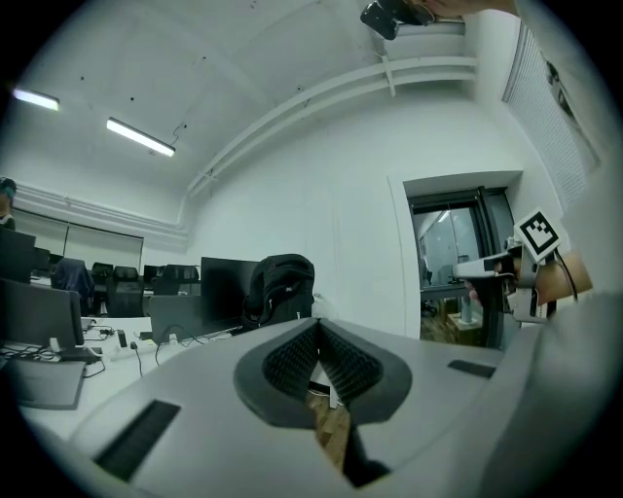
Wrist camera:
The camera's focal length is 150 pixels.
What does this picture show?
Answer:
A fisheye view of an office with desks, monitors and chairs, seen past the dark ridged fingers of a gripper, with a doorway on the right.
What's the camera's distance to the backpack at (x=283, y=283) (millimeters)? No need to be exact. Number only.
Answer:
586
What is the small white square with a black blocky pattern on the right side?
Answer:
It is a printed square visual marker, like those used for tracking.
Taking 4000 mm as the threshold, is point (x=233, y=231) beyond it from the camera? Return a boolean.
Answer:
false
What distance is point (x=234, y=237) from the camera at (millimeters)? No need to be exact. Number only.
Answer:
1902
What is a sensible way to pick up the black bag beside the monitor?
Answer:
Grip its fabric or a strap
